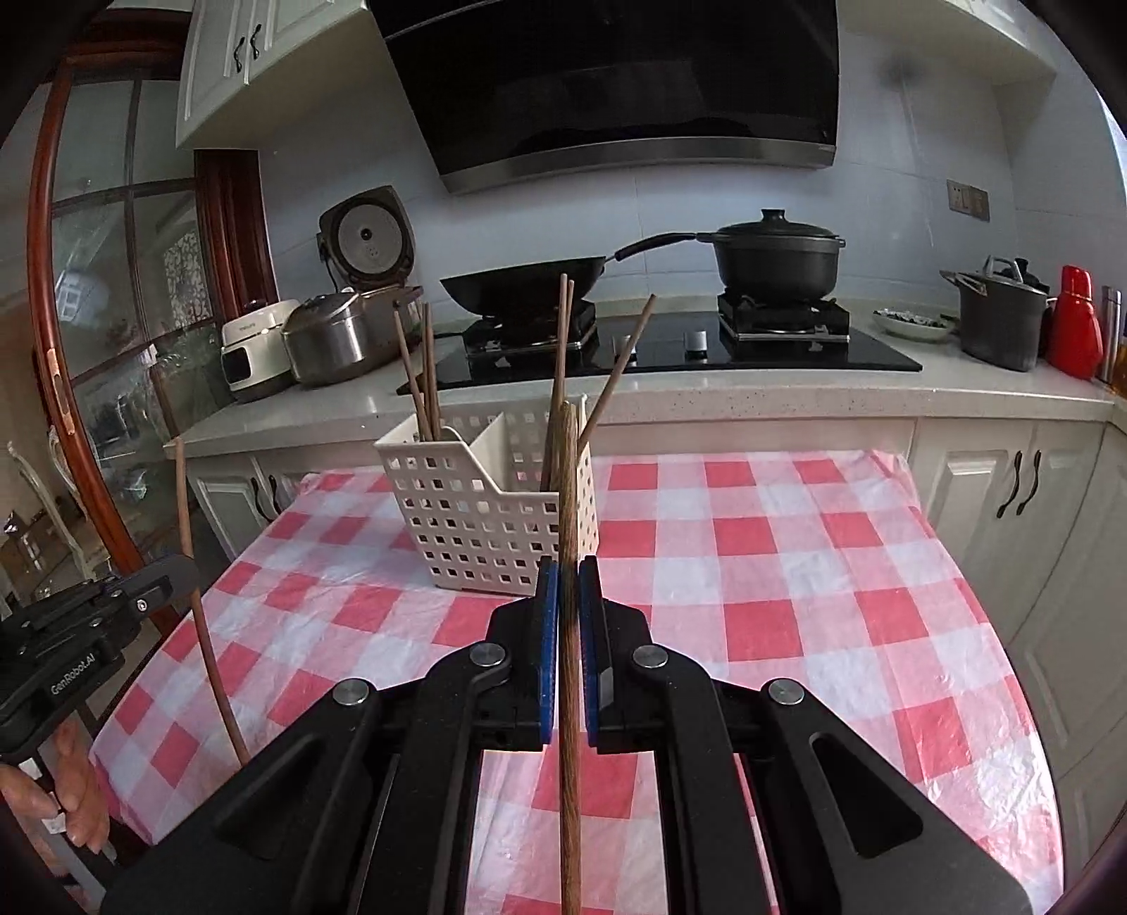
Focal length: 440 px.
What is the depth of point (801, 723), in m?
0.056
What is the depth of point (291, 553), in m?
0.449
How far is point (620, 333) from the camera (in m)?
0.772
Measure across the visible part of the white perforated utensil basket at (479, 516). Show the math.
Real size ≈ 16.0 cm
Edges: (461, 405), (477, 590)
Size in the image = √((477 - 461)² + (590 - 405)²) = 186 px
